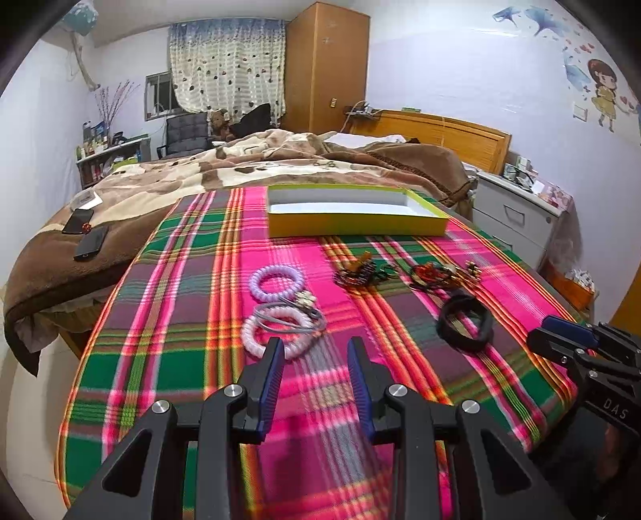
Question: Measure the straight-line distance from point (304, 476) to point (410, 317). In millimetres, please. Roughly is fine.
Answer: around 157 millimetres

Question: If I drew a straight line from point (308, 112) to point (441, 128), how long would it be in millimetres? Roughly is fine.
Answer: around 1165 millimetres

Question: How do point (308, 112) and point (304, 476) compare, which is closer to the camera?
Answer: point (304, 476)

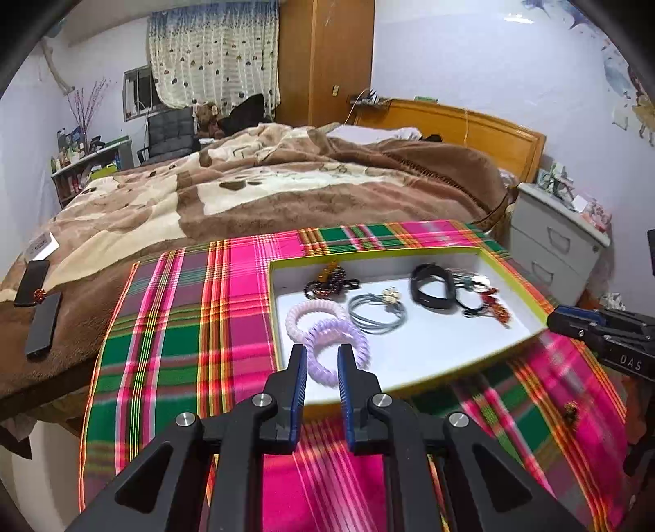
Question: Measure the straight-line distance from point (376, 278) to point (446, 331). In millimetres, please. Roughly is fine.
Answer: around 100 millimetres

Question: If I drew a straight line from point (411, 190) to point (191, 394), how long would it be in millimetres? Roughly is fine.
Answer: around 814 millimetres

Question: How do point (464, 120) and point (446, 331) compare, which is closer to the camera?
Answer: point (446, 331)

